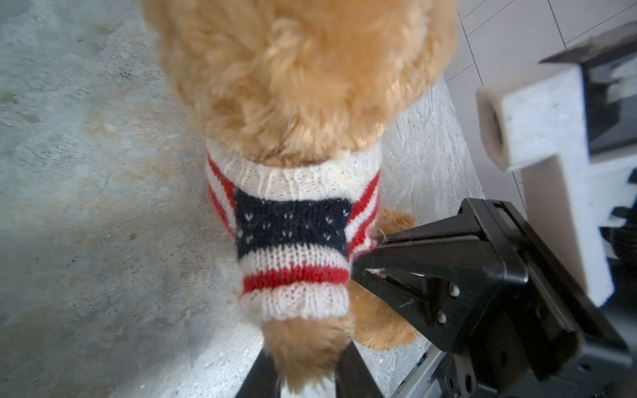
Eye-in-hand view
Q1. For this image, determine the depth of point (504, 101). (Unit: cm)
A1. 7.7

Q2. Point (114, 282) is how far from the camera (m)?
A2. 0.133

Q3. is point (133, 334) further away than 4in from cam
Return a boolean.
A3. True

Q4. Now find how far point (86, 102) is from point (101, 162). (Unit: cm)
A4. 3.8

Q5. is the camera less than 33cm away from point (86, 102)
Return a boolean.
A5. True

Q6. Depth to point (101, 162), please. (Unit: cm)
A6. 14.2

